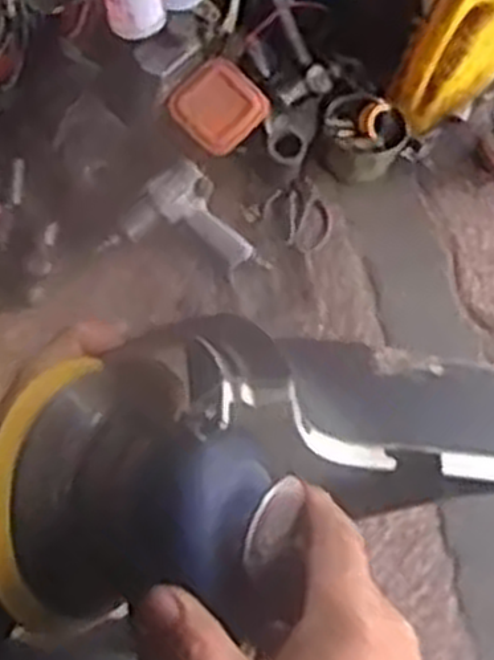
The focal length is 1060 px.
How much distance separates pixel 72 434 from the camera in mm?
459

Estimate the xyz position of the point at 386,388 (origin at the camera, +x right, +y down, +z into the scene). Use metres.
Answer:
(0.063, 0.026, 0.510)

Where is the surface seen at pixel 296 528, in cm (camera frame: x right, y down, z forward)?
(1.9, 8.0, 45.0)

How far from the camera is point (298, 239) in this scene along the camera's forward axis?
1.580 meters

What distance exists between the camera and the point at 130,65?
1492 millimetres

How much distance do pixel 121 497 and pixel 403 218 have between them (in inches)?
47.71

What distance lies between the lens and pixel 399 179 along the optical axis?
1.617 meters

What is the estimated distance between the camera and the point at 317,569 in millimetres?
428

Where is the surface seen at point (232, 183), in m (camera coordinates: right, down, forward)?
(-0.023, -0.224, 1.611)

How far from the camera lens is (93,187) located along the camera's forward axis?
154.3 centimetres

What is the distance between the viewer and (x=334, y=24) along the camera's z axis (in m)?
1.602

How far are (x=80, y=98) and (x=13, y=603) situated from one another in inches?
45.93

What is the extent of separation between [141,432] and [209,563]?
69mm

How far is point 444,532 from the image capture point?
1498 millimetres

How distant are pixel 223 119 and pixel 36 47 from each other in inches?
11.54

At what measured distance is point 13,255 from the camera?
1.539m
